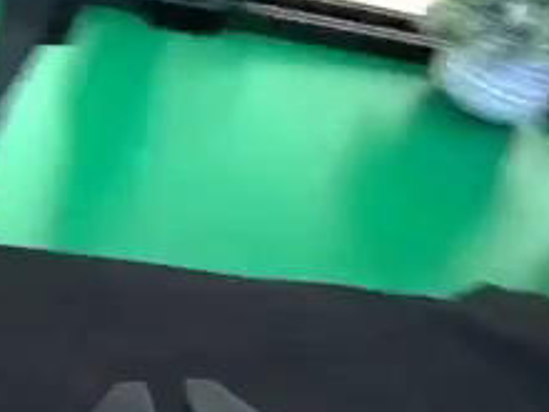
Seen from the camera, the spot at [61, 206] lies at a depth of 42 centimetres.
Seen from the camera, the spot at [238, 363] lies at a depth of 35 centimetres.
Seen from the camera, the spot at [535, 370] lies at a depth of 41 centimetres.
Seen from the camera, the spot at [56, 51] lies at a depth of 57 centimetres.
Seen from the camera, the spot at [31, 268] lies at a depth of 36 centimetres.
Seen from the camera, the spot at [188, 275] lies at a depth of 39 centimetres.
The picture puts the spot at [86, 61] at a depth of 57 centimetres.
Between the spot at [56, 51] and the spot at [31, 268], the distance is 26 centimetres.
